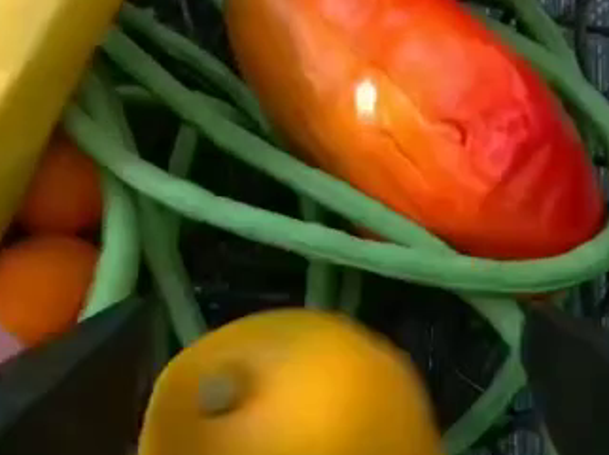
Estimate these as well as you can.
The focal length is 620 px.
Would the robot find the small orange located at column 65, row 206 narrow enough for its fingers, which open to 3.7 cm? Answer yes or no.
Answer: yes
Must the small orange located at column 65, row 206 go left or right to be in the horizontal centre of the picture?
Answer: right
